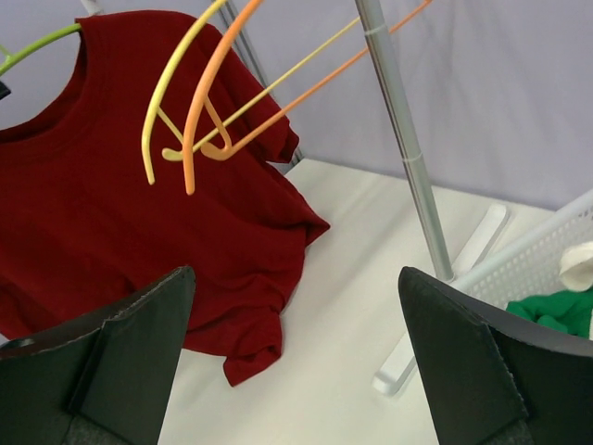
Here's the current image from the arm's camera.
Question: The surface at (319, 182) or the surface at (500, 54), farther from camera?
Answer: The surface at (319, 182).

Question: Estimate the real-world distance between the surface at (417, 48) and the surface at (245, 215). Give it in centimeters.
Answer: 38.3 centimetres.

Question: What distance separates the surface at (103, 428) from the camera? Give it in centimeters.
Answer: 8.1 centimetres.

